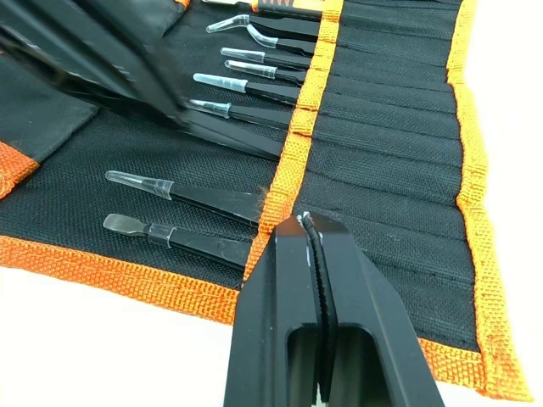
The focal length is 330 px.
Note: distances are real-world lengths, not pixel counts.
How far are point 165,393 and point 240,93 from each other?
0.120 m

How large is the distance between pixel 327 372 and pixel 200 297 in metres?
0.048

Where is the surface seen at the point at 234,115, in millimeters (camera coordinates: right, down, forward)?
(-15, -35, 141)

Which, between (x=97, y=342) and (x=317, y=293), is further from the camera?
(x=97, y=342)

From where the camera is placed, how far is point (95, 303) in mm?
101

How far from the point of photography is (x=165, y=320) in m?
0.098

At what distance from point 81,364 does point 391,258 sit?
0.094 metres

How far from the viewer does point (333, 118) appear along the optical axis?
0.455 ft

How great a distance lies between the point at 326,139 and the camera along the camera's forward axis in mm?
132

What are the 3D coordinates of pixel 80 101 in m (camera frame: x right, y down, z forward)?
(-0.082, -0.042, 0.143)

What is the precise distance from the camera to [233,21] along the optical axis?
182 millimetres

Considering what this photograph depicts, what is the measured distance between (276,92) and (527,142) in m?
0.101

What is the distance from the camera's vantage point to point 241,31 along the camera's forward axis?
17.8cm

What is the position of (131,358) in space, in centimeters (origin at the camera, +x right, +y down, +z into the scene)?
(-3.9, 4.4, 9.3)

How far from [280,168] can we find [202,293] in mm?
52

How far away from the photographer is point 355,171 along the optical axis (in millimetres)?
124

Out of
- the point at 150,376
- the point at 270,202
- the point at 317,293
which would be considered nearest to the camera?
the point at 317,293

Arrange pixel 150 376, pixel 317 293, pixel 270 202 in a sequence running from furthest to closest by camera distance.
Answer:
pixel 270 202
pixel 150 376
pixel 317 293

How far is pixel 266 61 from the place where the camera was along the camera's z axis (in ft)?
0.537

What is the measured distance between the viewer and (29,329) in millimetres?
96

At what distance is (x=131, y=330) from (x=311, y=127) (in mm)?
97

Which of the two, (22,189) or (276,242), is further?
(22,189)
